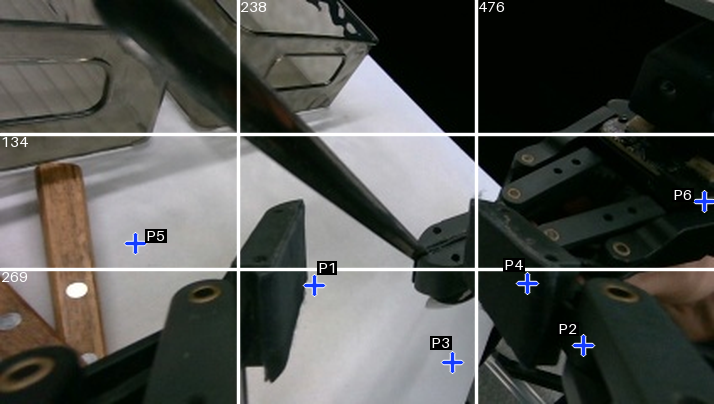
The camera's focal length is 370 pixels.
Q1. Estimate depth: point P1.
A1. 21.7 centimetres

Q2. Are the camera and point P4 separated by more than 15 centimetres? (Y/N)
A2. N

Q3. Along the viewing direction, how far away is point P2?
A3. 6.2 centimetres

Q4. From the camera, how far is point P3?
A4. 24.2 centimetres

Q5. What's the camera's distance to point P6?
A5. 12.6 centimetres

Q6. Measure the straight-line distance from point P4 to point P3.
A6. 19.7 centimetres

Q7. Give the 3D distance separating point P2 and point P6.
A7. 10.6 centimetres

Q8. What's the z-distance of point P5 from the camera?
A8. 17.3 centimetres

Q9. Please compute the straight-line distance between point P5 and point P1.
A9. 9.6 centimetres

